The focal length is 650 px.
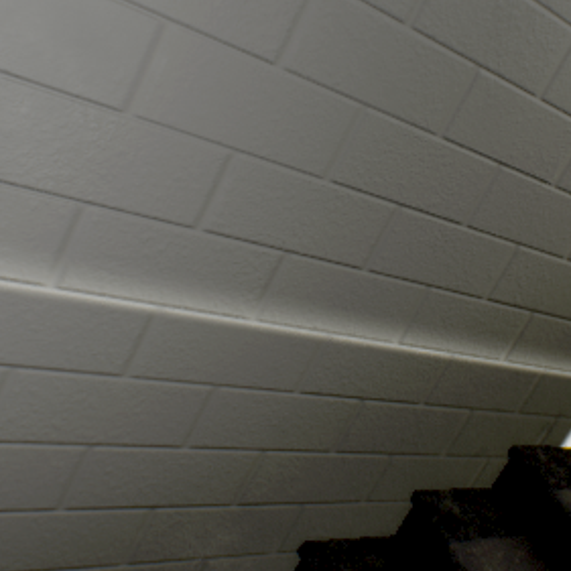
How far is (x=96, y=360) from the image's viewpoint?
130 centimetres

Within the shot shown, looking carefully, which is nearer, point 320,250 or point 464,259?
point 320,250

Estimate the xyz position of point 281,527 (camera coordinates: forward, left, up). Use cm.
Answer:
(183, 0, -59)

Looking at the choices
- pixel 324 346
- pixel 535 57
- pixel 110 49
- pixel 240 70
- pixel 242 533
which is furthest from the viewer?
pixel 242 533

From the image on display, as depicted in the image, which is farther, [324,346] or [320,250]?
[324,346]

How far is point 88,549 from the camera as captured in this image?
159cm

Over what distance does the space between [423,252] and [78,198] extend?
75 cm

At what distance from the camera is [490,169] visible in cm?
140

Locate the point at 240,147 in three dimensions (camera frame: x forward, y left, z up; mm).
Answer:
(1149, 78, 250)

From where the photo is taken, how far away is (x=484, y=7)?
115 cm

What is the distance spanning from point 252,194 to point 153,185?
7.3 inches

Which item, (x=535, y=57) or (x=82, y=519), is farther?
(x=82, y=519)

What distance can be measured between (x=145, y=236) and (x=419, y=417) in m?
0.97

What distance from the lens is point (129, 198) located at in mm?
1132

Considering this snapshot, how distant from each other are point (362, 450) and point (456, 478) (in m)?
0.43

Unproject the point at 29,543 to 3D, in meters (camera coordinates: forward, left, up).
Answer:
(1.51, 0.50, -0.50)

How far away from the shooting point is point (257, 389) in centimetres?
151

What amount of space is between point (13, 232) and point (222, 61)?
43cm

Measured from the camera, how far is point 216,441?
155cm

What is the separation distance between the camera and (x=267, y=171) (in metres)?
1.20

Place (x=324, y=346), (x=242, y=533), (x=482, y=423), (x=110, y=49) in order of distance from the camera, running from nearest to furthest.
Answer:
(x=110, y=49) → (x=324, y=346) → (x=242, y=533) → (x=482, y=423)

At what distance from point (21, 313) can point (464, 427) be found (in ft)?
4.12

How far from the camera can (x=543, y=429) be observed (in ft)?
6.92
